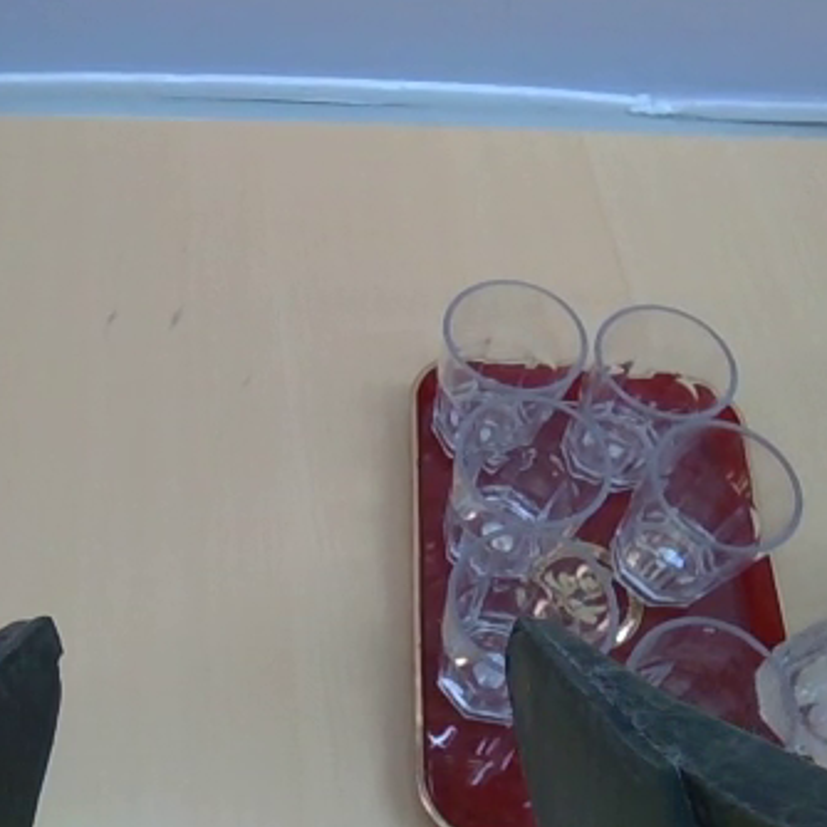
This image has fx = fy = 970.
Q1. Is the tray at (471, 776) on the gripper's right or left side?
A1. right

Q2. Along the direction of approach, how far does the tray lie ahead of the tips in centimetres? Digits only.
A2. 8.6

